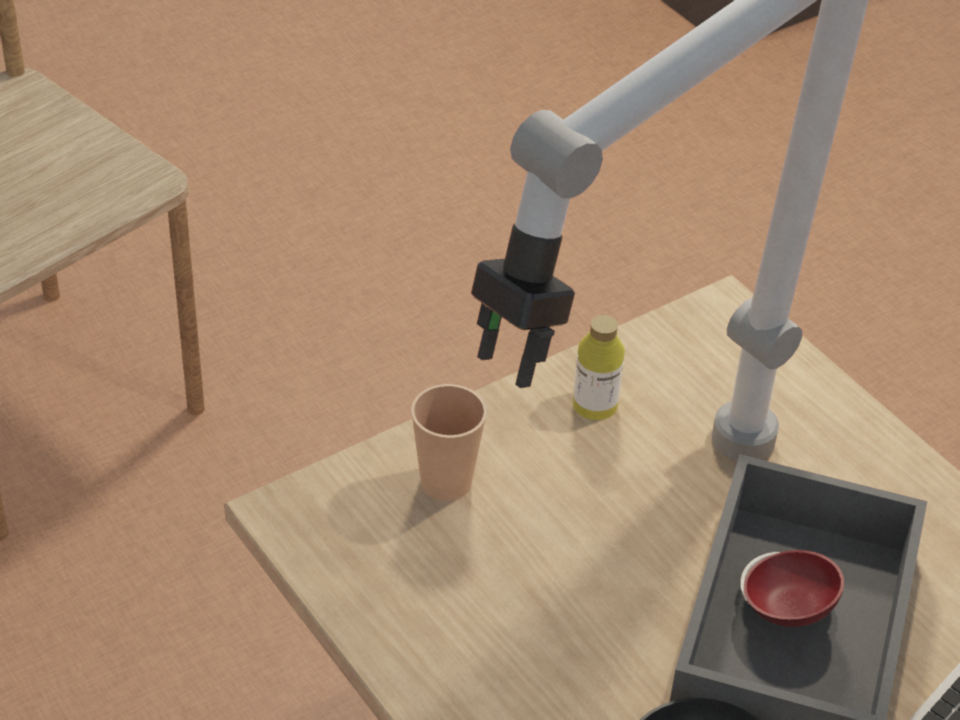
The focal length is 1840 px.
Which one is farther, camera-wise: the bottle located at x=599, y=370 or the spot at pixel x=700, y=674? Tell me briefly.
It would be the bottle located at x=599, y=370.

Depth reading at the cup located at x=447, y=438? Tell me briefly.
Depth: 1.91 meters.

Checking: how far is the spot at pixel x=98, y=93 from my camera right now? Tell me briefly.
Its depth is about 3.58 meters.

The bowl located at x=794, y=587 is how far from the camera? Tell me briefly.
Roughly 1.89 meters.

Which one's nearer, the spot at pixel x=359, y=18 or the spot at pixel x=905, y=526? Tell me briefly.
It looks like the spot at pixel x=905, y=526 is nearer.

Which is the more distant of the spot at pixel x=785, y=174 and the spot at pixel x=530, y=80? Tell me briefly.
The spot at pixel x=530, y=80 is further away.

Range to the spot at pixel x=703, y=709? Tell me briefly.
Around 1.76 meters.

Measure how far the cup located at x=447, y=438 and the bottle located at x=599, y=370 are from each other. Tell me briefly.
It's about 0.22 meters.

